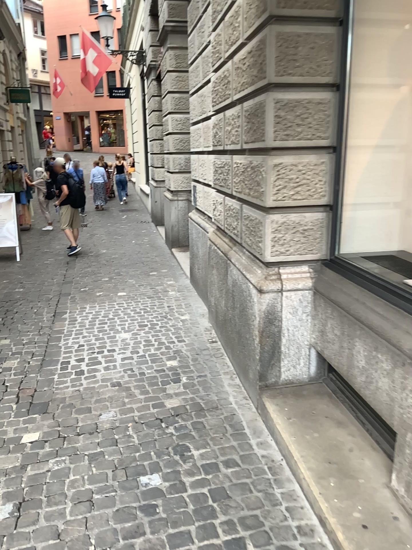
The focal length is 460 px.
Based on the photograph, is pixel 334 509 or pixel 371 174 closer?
pixel 334 509

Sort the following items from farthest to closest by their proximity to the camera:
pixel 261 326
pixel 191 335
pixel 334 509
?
pixel 191 335 > pixel 261 326 > pixel 334 509

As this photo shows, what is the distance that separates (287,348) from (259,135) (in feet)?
4.16

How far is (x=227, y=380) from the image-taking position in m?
3.23

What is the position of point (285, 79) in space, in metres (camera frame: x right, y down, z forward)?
(0.43, -1.01, 2.43)

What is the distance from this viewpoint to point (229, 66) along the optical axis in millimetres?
3062

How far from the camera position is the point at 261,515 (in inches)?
76.3

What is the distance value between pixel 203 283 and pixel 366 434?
254 centimetres

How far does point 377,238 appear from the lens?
2.78 meters

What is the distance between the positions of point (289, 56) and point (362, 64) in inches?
16.8

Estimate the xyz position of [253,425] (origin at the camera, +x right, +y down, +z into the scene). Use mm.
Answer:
(277, 899, 2621)

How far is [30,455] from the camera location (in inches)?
95.0

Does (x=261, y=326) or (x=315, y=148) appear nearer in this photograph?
(x=315, y=148)

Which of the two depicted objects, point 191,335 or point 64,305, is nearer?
point 191,335

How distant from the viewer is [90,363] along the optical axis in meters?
3.58

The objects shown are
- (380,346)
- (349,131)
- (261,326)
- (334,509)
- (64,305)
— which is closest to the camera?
(334,509)

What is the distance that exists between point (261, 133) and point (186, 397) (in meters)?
1.74

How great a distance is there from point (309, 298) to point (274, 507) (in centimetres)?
113

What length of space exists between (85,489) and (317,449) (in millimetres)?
1108

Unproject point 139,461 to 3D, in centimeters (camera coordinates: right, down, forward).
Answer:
(-34, 98, 233)

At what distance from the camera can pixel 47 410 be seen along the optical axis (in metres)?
2.91

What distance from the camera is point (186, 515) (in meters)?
1.96

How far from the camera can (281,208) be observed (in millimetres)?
2586
